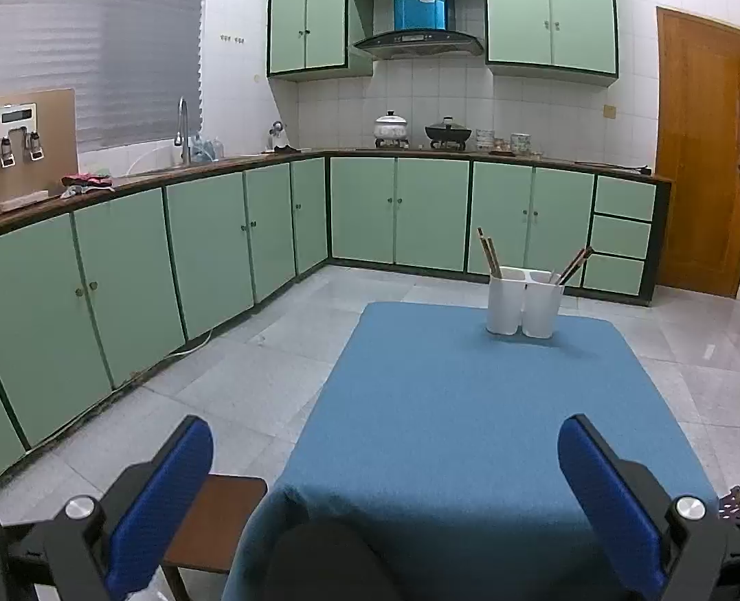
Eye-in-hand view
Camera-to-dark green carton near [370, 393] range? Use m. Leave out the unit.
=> dark green carton not visible
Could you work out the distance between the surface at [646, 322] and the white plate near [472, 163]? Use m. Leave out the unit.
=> not in the image
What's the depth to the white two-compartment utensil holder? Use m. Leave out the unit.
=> 0.81
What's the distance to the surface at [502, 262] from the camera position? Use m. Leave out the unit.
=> 2.50
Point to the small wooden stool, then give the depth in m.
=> [212, 528], 0.70 meters
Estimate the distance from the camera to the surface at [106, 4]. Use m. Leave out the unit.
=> 1.40
